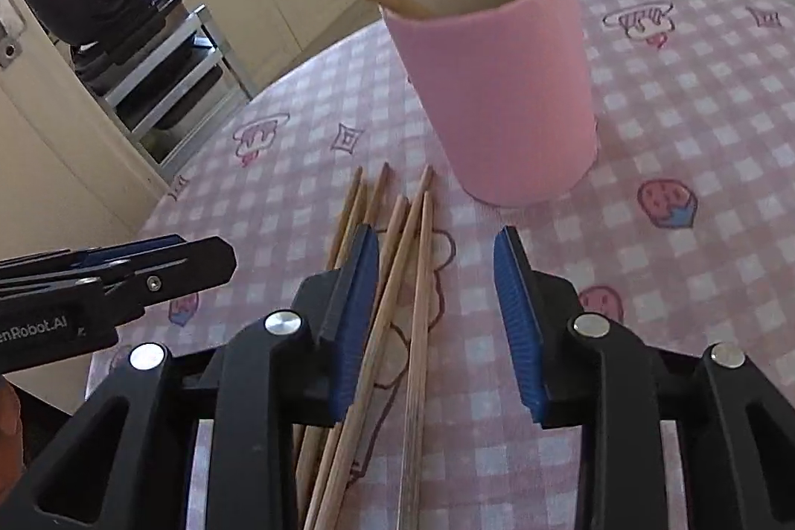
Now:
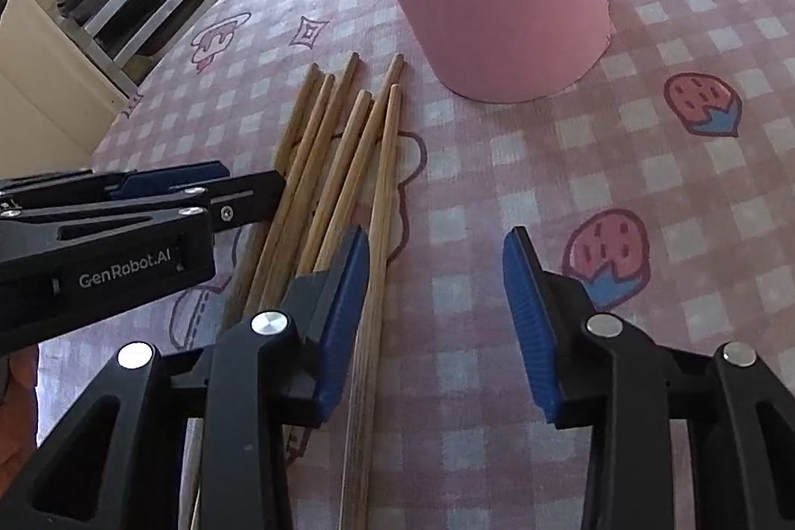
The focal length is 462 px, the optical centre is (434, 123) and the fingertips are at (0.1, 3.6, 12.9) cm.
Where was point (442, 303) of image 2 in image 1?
[473, 356]
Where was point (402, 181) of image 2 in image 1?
[437, 267]
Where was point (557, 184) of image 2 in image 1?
[555, 269]
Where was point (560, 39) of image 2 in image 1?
[557, 160]
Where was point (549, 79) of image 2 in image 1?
[550, 188]
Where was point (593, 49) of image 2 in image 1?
[583, 164]
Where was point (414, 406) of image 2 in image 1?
[453, 431]
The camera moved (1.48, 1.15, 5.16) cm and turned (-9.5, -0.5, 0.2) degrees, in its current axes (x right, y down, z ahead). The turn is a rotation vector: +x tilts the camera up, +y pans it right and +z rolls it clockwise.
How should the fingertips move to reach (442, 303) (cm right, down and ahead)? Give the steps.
In image 1: (473, 356)
Lens distortion: too large to triangulate
Estimated depth ≈ 13.2 cm
Right of the camera ≈ 0.3 cm
Down from the camera ≈ 5.4 cm
Offset = (right, down, depth) - fingertips = (0.3, 5.4, 13.2) - (0.1, 3.6, 12.9) = (0.2, 1.8, 0.3) cm
Is that point where the fingertips would close? maybe
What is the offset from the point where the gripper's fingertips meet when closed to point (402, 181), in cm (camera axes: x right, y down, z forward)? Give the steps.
In image 1: (437, 267)
Lens distortion: small
Corrected for the turn = (437, 267) rotated by (9.5, 0.5, -0.2) degrees = (441, 186)
Disparity in x = 441 - 402 = 39 px
Pixels from centre = 441 - 434 = 7 px
Depth = (focal length · move right - pixels from centre · move ahead) / disparity = (462 · 1.48 - 7 · 5.16) / 39 = (683.76 - 36.12) / 39 = 647.64 / 39 = 16.6 cm
Right of the camera = (x - centre x) · depth / focal length = (402 - 434) · 16.6 / 462 = -1.1 cm
Down from the camera = (y - centre y) · depth / focal length = (181 - 123) · 16.6 / 462 = 2.1 cm
Offset = (right, down, depth) - fingertips = (-1.1, 2.1, 16.6) - (0.1, 3.6, 12.9) = (-1.2, -1.5, 3.7) cm
Is that point where the fingertips would close? no
